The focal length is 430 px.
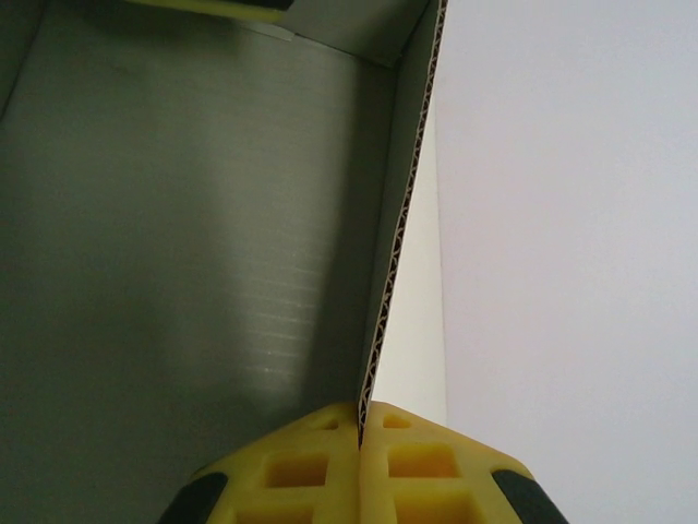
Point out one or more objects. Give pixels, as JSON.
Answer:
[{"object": "box", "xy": [196, 240]}]

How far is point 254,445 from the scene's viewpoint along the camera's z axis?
7.2 cm

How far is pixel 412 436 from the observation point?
0.242 ft

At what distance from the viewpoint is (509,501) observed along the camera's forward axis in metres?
0.056

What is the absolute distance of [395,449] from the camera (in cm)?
7.1

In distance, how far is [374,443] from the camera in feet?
0.235

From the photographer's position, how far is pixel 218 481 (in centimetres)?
6.2

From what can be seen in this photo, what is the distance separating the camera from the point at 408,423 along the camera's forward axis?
0.079 metres

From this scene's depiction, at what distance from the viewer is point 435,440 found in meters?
0.072
